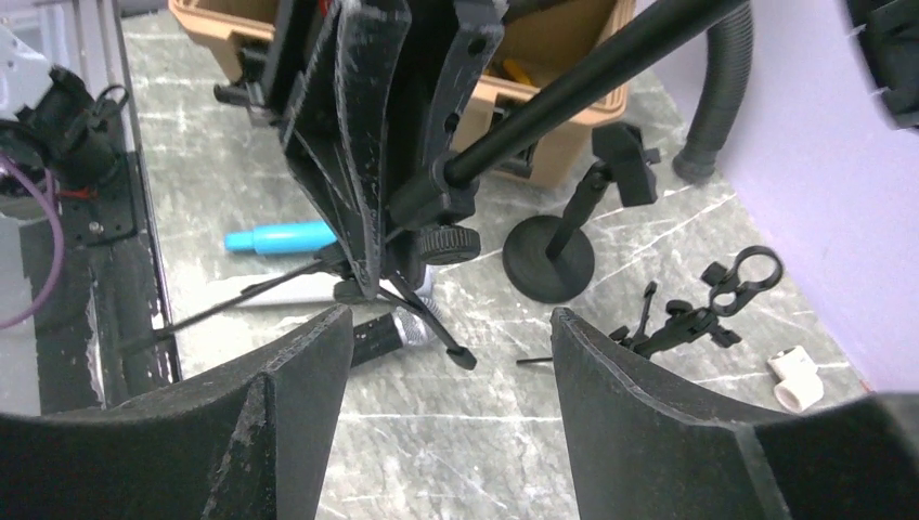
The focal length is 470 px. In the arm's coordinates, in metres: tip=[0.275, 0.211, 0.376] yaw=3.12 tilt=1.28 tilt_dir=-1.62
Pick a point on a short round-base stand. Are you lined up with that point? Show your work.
Short round-base stand: at (546, 276)
Spot straight below the gripper: (432, 418)
Gap right in the picture ≈ 0.126 m
Gap up in the picture ≈ 0.156 m
Picture right, in the arm's axes = (cos(yaw), sin(yaw)) = (cos(3.12), sin(3.12)) = (-1.000, 0.022)
Picture up, in the arm's axes = (-sin(yaw), cos(yaw)) = (-0.022, -1.000)
Move = gap right × picture right + gap up × picture up = 0.126 × (-1.000, 0.022) + 0.156 × (-0.022, -1.000) = (-0.129, -0.153) m
Target = tip + move = (0.275, 0.211) + (-0.129, -0.153) = (0.146, 0.058) m
Length of the move = √((-0.129)² + (-0.153)²) = 0.200 m
Lined up (within 0.02 m)? 0.200 ≥ 0.02, so no
